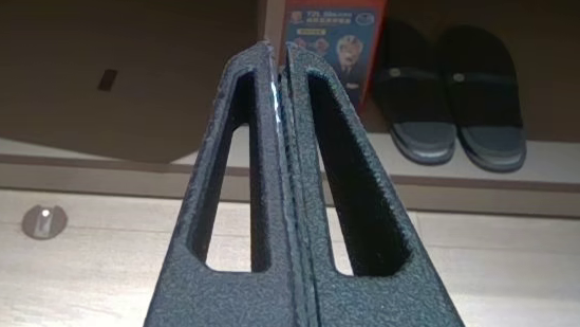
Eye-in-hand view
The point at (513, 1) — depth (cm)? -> The point at (513, 1) sits about 118.3 cm away.
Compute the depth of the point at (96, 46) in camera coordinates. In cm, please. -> About 101.5 cm.
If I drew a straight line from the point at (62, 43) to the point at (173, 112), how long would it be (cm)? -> 22.3 cm
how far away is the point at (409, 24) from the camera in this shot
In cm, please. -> Maybe 107.9 cm.
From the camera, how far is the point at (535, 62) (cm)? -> Its depth is about 108.8 cm.
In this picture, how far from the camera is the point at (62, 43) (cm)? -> Estimated at 100.7 cm.
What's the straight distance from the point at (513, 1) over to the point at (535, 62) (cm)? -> About 15.2 cm.
